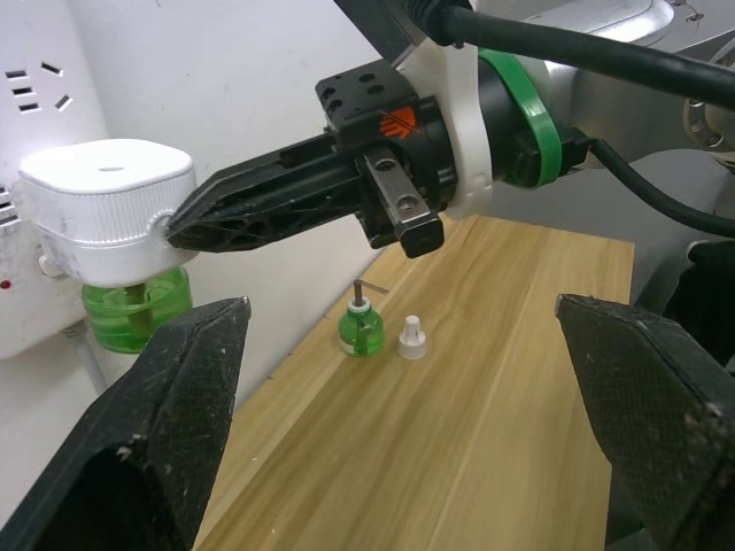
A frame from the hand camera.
Prompt: Is the mosquito repellent heater at (107,203) farther from the camera than the small green bottle at (362,327), or is it the other way around?
Response: the small green bottle

Prompt: Compute the depth of the spot at (213,427) in camera coordinates. (in centimeters)
Response: 7.9 cm

Prompt: Between the spot at (508,161) and the spot at (486,20), which is further from where the shot was taken?
Response: the spot at (508,161)

Prompt: Depth estimate for the spot at (618,254), please. (in centimeters)
Response: 56.6 cm

Prompt: which is nearer, the spot at (510,507) or the spot at (531,379)
Response: the spot at (510,507)

Prompt: Please tell me the depth of the spot at (309,441) as seen from the camera. (in centimeters)
Response: 36.9 cm

Prompt: What distance separates the mosquito repellent heater at (107,203) from the small green bottle at (362,327) (centimeters)?
Response: 30.0 cm

